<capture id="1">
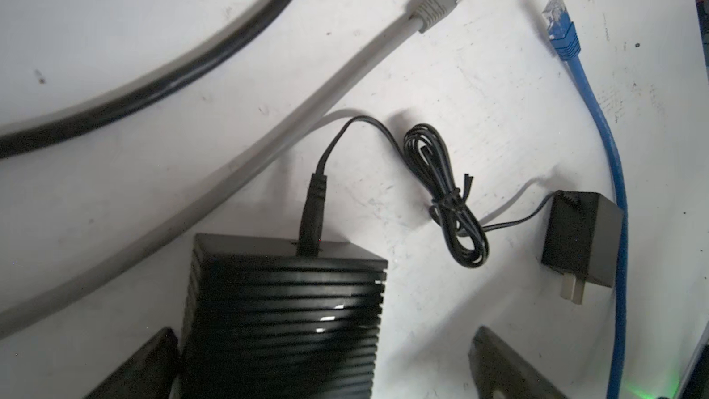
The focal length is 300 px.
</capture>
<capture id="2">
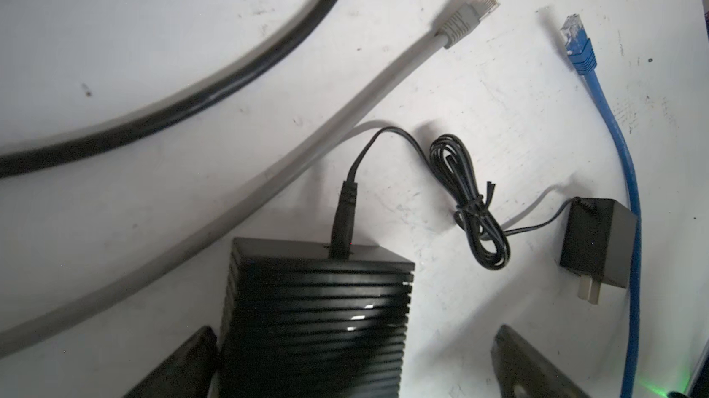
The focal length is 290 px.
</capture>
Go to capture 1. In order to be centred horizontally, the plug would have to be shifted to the left.
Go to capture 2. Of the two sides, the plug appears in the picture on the right.
